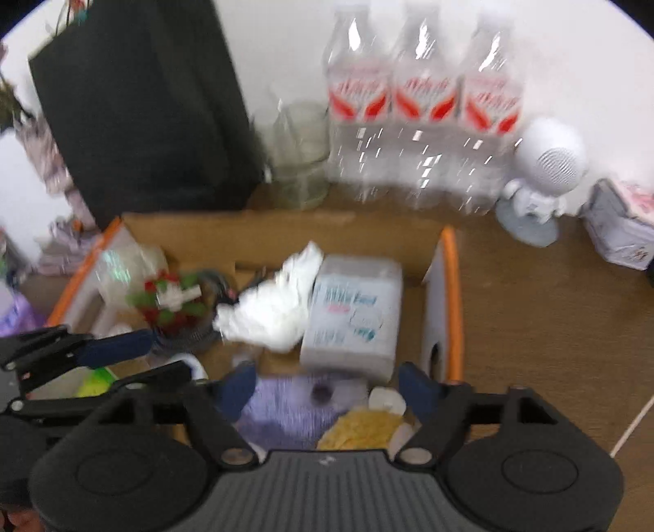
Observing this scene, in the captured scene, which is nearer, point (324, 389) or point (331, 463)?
point (331, 463)

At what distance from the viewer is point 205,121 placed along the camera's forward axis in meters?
0.24

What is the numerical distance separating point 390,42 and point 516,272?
0.25 m

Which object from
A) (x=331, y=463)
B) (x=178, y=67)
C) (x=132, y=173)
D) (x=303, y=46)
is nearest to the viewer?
(x=331, y=463)

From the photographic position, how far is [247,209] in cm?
34.7

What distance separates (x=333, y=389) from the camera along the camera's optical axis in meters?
0.20

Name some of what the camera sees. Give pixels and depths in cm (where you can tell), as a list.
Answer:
- white tissue pack (356, 311): 20.0 cm
- black paper bag (143, 115): 21.3 cm
- purple packet (294, 409): 18.9 cm
- tin (621, 233)
- orange-rimmed cardboard box (450, 287): 17.4 cm
- glass jar (303, 156)

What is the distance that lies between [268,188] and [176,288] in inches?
7.35

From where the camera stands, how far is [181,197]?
0.30 meters

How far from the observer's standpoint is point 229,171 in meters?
0.30

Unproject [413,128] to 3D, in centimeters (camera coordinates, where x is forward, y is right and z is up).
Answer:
(24.0, 7.8, 15.1)

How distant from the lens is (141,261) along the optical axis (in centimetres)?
24.8

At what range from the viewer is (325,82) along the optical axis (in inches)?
10.44

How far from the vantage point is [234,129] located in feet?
0.95

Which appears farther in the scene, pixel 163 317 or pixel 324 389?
pixel 163 317

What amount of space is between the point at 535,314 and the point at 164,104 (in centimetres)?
38.2

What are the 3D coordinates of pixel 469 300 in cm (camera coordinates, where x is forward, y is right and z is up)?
(24.4, 12.2, -0.6)

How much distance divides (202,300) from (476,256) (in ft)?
0.86
